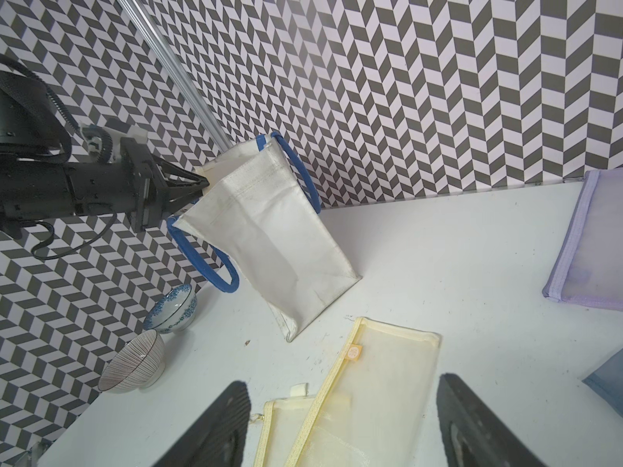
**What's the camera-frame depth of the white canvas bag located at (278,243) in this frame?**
369 millimetres

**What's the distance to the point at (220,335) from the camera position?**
495 millimetres

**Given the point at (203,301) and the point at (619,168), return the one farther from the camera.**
the point at (203,301)

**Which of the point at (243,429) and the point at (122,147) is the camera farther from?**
the point at (122,147)

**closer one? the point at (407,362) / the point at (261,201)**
the point at (407,362)

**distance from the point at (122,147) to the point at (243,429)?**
353 millimetres

